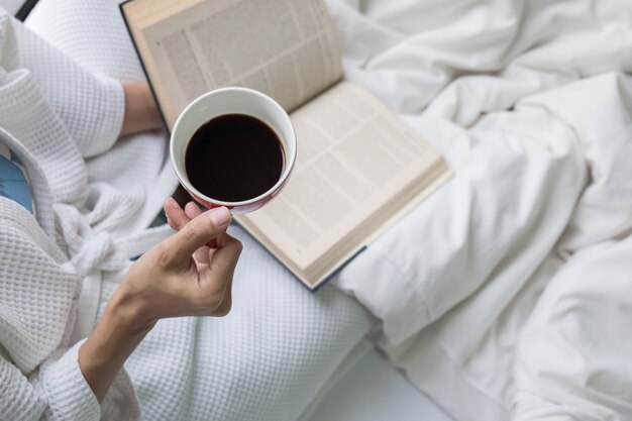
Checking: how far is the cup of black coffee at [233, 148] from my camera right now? 0.653 m
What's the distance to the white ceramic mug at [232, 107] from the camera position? 0.654 m
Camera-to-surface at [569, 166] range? 0.882 m
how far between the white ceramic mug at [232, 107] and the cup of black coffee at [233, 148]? 0.030 m
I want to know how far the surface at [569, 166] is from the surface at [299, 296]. 0.297 m
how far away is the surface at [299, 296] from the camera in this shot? 0.836 m
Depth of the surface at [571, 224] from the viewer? 0.900 m
